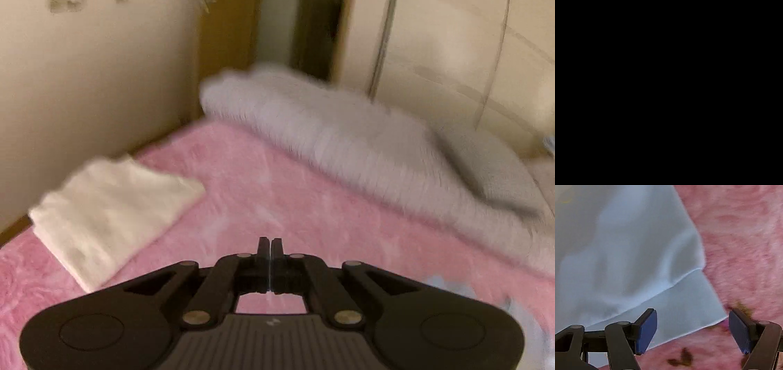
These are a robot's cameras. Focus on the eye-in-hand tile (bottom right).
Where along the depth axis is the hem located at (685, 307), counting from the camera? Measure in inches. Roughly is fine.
8
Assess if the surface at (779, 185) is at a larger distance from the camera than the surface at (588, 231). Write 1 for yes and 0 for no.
0
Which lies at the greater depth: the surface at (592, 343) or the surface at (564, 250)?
surface at (564, 250)
